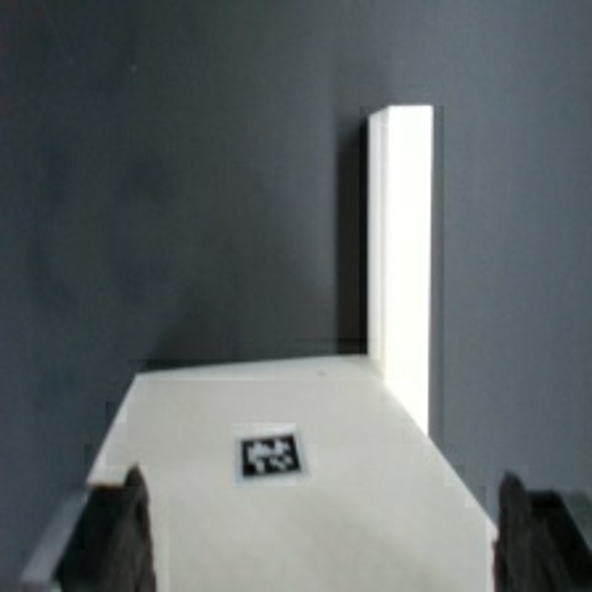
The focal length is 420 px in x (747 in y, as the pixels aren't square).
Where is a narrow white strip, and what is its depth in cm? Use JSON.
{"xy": [403, 252], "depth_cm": 19.6}
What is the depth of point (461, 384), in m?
0.239
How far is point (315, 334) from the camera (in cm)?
22.4
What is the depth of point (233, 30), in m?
0.206
